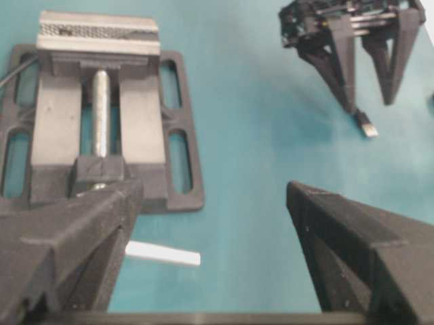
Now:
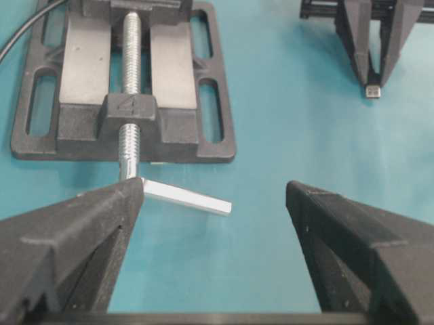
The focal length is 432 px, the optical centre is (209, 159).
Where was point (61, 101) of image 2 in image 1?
[33, 163]
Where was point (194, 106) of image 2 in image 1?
[163, 160]
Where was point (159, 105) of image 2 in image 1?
[128, 162]
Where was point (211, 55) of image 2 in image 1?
[181, 104]
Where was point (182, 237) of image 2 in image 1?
[154, 290]
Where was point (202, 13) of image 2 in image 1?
[171, 63]
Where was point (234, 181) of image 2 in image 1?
[204, 231]
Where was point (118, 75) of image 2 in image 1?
[89, 130]
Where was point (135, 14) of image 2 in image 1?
[104, 73]
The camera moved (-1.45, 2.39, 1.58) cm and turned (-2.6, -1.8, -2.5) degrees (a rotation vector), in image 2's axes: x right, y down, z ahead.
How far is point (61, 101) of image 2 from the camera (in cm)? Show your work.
In image 1: (33, 163)
Lens distortion: small
With the camera's turn undone = (33, 163) rotated by (2.6, 1.8, 2.5) degrees = (49, 136)
Shift in y = 136 - 101 = 35 px
Pixels from centre = 136 - 159 = -23 px
Depth = (focal length * move down - pixels from centre * move ahead) / shift = (432 * 2.39 - (-23) * 1.58) / 35 = (1032.48 - (-36.34)) / 35 = 1068.82 / 35 = 30.5 cm
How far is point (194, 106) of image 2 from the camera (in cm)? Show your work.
In image 1: (163, 160)
Lens distortion: small
With the camera's turn undone = (163, 160) rotated by (2.6, 1.8, 2.5) degrees = (177, 139)
Shift in y = 139 - 106 = 33 px
Pixels from centre = 139 - 159 = -20 px
Depth = (focal length * move down - pixels from centre * move ahead) / shift = (432 * 2.39 - (-20) * 1.58) / 33 = (1032.48 - (-31.6)) / 33 = 1064.08 / 33 = 32.2 cm
